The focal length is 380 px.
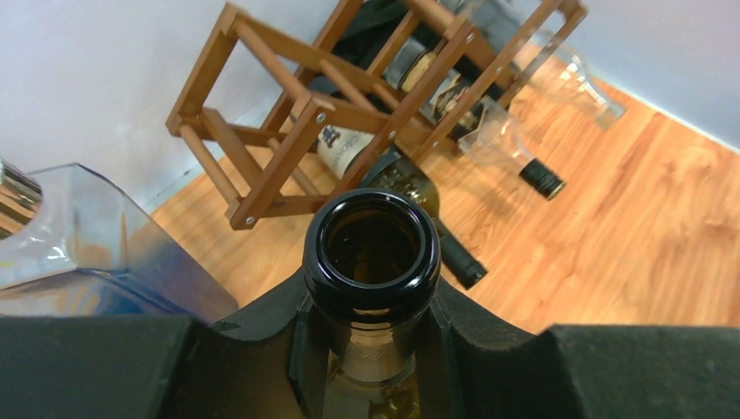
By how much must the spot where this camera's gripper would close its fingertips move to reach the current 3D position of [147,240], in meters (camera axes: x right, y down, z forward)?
(-0.137, -0.002, 0.074)

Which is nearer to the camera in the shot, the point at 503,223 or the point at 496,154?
the point at 496,154

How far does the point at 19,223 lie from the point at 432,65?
0.937 feet

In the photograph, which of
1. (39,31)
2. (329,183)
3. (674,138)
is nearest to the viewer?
(39,31)

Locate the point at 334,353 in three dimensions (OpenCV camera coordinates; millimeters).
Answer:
(-12, 40, 107)

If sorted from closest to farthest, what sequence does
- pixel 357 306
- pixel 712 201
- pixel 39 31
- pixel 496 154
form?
pixel 357 306 → pixel 39 31 → pixel 496 154 → pixel 712 201

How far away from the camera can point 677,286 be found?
470 millimetres

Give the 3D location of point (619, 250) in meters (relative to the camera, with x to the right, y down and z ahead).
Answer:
(0.318, 0.048, 0.489)

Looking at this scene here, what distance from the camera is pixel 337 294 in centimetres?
7.7

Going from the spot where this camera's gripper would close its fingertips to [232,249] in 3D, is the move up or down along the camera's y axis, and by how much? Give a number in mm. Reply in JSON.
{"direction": "down", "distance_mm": 25}

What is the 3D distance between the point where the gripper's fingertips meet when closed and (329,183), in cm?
35.4

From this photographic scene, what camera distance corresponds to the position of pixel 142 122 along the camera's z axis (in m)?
0.419

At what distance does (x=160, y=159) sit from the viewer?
467 millimetres

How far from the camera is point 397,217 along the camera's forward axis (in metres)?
0.086

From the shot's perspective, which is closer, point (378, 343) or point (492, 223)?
point (378, 343)

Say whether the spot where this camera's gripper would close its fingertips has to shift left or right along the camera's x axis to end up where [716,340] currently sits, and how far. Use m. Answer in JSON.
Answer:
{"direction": "right", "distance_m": 0.031}

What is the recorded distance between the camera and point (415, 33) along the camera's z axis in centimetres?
50.2

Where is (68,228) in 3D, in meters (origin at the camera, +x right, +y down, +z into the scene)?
(-0.139, 0.007, 0.167)

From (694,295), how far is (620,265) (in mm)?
93

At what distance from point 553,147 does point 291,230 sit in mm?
400

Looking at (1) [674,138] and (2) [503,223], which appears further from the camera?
(1) [674,138]

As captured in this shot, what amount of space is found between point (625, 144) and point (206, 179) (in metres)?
0.616

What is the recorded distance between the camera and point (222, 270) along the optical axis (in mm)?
445

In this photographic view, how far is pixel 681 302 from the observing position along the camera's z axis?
1.512 feet

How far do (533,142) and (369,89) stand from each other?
26.8 cm

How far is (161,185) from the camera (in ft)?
1.599

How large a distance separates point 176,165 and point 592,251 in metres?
0.555
